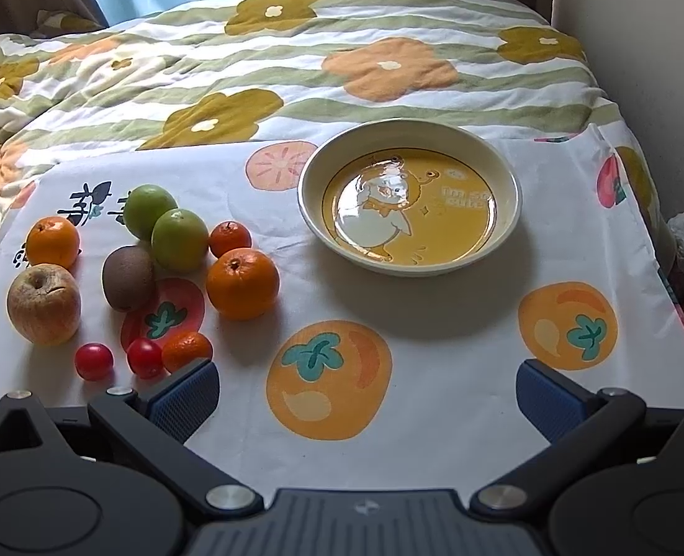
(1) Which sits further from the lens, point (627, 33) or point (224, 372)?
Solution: Point (627, 33), I'd say.
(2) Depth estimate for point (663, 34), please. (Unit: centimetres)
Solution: Looks like 75 centimeters.
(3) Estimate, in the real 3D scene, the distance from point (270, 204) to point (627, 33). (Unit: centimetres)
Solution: Close to 106 centimeters.
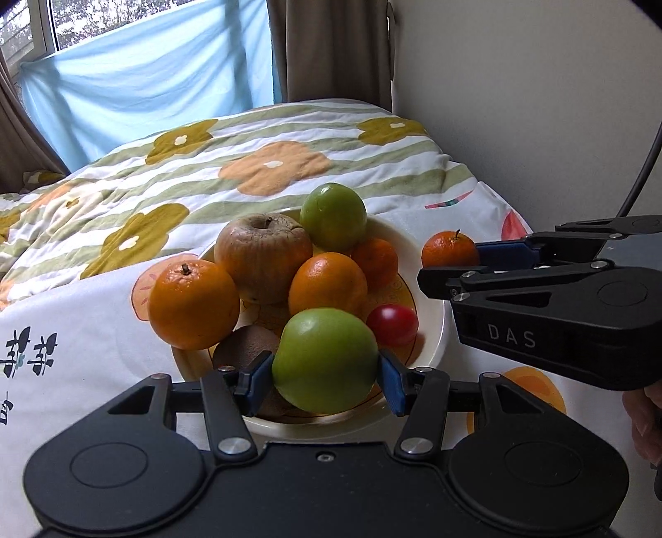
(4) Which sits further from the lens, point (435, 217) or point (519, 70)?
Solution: Point (519, 70), I'd say.
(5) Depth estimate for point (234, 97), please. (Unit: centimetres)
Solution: Looks like 124 centimeters.
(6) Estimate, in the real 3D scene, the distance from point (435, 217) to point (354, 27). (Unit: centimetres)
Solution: Close to 123 centimeters.
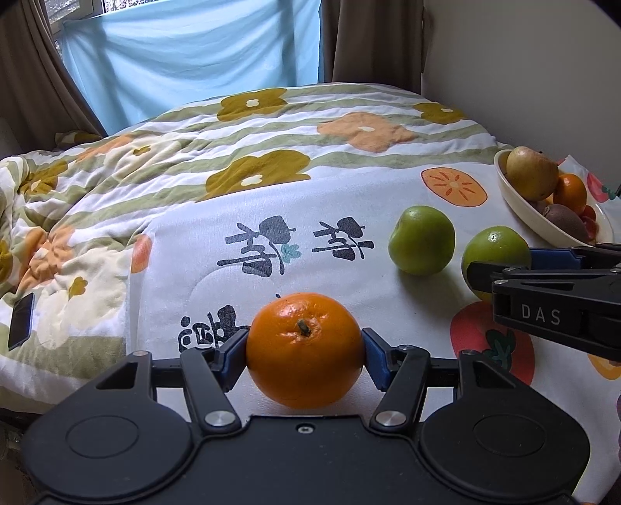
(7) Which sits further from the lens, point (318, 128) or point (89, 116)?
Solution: Point (89, 116), I'd say.
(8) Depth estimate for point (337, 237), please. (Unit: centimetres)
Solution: Looks like 25 centimeters.
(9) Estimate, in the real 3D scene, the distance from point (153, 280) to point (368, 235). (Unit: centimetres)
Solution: Close to 19 centimeters.
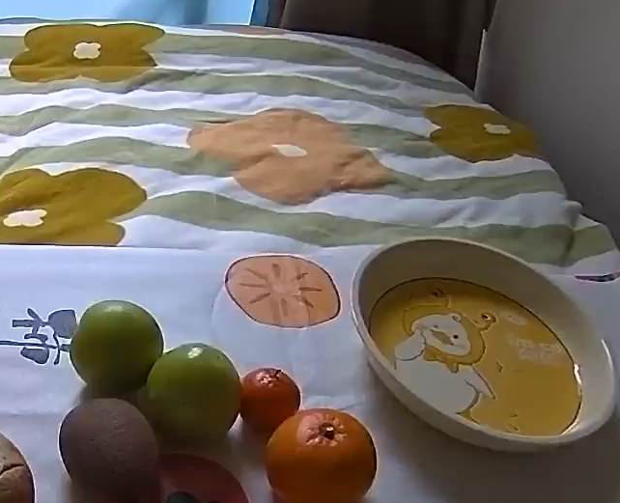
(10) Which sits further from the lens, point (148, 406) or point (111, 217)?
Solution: Point (111, 217), I'd say.
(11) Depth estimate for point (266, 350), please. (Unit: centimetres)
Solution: Looks like 46 centimeters.
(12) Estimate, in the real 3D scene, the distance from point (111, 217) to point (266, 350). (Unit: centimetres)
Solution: Close to 45 centimeters.
